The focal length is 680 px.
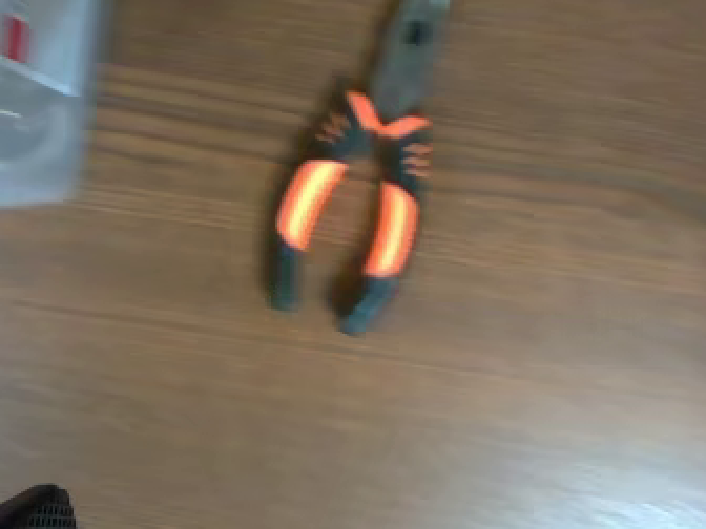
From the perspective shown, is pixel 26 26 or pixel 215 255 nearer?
pixel 26 26

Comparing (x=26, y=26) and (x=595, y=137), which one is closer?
(x=26, y=26)

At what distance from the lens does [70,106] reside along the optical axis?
0.883 feet

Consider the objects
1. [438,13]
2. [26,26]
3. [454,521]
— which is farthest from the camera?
[454,521]

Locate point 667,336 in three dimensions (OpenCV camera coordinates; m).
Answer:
(0.134, 0.031, 0.283)

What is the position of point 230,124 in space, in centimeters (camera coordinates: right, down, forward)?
(-5.1, -5.9, 29.0)

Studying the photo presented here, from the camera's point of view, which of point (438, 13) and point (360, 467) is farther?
point (360, 467)

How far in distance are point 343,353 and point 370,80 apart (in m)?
0.116

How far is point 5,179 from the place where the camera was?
0.233m

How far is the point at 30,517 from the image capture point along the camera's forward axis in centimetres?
8.6

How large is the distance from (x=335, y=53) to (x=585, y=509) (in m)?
0.222

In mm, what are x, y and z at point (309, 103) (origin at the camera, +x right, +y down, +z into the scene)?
(-17, -67, 287)

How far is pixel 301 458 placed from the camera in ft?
0.972

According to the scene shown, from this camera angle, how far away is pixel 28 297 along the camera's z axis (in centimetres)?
30.0

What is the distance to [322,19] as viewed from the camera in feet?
0.935

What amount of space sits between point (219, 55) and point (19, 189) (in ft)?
0.314

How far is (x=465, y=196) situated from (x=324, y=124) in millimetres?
66

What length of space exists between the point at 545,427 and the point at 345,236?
0.389 feet

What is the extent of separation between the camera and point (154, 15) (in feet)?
0.950

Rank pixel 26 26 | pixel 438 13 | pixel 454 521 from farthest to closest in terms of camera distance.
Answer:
pixel 454 521 → pixel 438 13 → pixel 26 26

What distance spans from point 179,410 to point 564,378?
0.545ft

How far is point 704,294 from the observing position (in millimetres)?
281

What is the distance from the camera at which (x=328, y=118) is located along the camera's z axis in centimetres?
28.7
